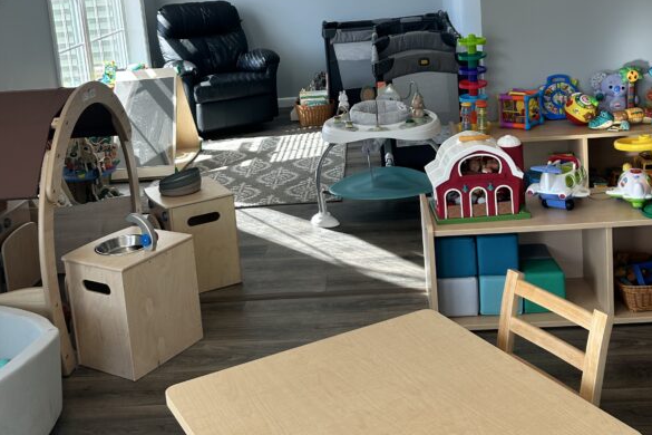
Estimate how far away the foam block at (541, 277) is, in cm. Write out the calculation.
Opposite edges: (540, 244), (545, 313)
Physical size ≈ 26.9 cm
Apparent size = √((545 - 540)² + (313 - 244)²) = 69 px
Focal length ≈ 860 px
Depth = focal length · physical size / apparent size = 860 · 26.9 / 69 = 335.3 cm
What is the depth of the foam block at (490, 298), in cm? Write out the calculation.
Opposite edges: (491, 275), (491, 316)
Physical size ≈ 16.0 cm
Apparent size = 316 - 275 = 41 px
Depth = focal length · physical size / apparent size = 860 · 16.0 / 41 = 335.6 cm
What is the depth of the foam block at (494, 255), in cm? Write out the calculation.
Opposite edges: (476, 255), (519, 255)
Physical size ≈ 16.6 cm
Apparent size = 519 - 476 = 43 px
Depth = focal length · physical size / apparent size = 860 · 16.6 / 43 = 332.0 cm
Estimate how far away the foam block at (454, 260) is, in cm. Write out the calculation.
Opposite edges: (456, 236), (456, 278)
Physical size ≈ 16.4 cm
Apparent size = 278 - 236 = 42 px
Depth = focal length · physical size / apparent size = 860 · 16.4 / 42 = 335.8 cm
